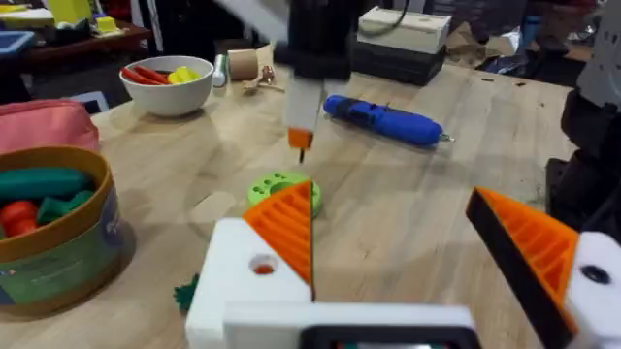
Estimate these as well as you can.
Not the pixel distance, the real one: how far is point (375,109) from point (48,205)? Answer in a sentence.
A string stretched from point (375,109) to point (48,205) would measure 45.2 cm.
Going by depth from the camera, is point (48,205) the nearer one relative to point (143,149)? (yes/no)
yes
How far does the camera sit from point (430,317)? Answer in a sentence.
Measured from the camera, point (430,317) is 10.1 cm away.
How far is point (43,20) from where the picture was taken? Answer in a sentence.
The estimated depth of point (43,20) from the camera is 130.7 cm.
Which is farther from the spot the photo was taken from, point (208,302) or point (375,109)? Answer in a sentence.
Between point (208,302) and point (375,109), the object deeper in the scene is point (375,109).
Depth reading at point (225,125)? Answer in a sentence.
From the lens, point (225,125) is about 59.5 cm away.
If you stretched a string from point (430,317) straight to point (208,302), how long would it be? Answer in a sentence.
The actual distance between point (430,317) and point (208,302) is close to 6.8 cm.
